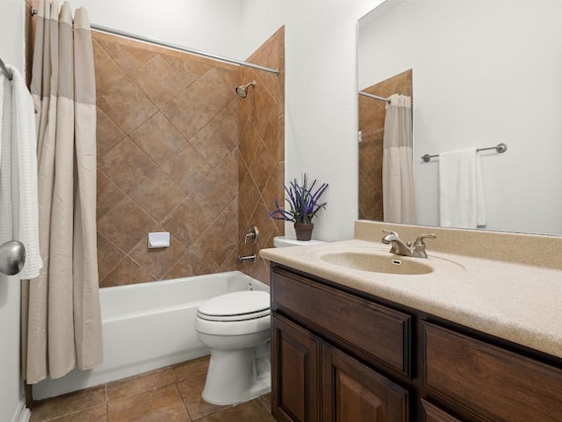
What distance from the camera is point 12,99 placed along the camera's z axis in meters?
1.07

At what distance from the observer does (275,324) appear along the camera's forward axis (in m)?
1.29

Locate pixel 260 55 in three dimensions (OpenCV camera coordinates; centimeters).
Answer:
(-16, -122, 241)

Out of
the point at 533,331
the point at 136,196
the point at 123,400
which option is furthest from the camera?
the point at 136,196

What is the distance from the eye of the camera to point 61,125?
1.57 meters

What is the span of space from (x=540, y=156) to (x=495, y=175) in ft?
0.45

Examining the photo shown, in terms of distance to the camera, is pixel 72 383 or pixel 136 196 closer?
pixel 72 383

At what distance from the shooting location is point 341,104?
166 centimetres

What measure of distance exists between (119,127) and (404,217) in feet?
6.60

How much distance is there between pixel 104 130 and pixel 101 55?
0.53 m

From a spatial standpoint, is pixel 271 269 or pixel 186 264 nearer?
pixel 271 269

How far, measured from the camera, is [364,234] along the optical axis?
5.13ft

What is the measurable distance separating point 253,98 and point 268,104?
247 mm

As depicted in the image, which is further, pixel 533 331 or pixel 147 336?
pixel 147 336

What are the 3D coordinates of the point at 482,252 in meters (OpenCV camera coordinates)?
(0.72, 0.15, 1.11)

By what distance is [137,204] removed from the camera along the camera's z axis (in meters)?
2.26

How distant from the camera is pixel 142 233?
228cm

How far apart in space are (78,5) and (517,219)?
112 inches

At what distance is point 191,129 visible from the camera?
244 centimetres

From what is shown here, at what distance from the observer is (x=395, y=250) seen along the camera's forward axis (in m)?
1.22

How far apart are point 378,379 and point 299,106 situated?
1603mm

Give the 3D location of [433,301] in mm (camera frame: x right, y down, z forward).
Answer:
(327, 196, 669)

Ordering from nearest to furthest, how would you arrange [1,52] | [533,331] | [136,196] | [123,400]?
[533,331] → [1,52] → [123,400] → [136,196]
